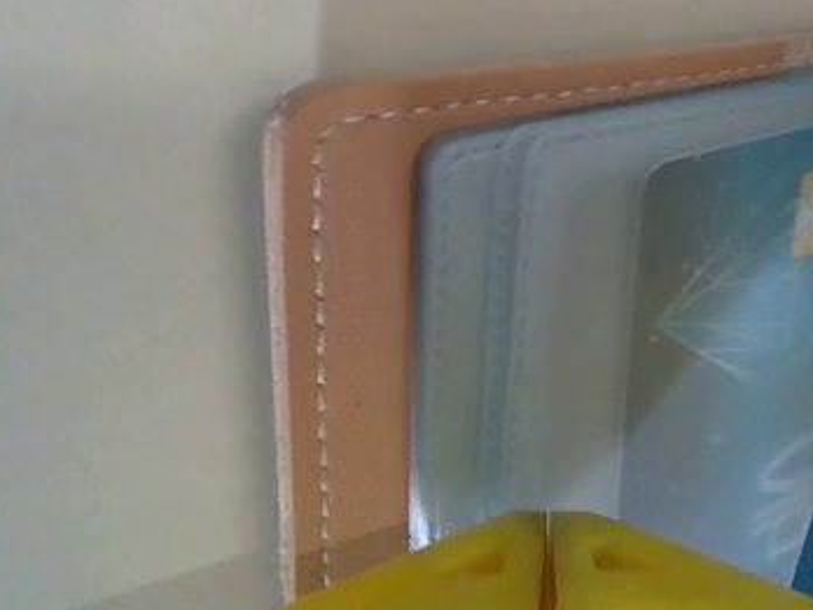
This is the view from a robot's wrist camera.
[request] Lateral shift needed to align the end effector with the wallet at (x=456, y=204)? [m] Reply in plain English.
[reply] The arm's lateral step to align the jaws with the wallet at (x=456, y=204) is 0.008m to the left.
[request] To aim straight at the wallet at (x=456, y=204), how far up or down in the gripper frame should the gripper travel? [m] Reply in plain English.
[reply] For the arm to point straight at the wallet at (x=456, y=204), its up/down shift in the gripper's own frame is 0.040m up.
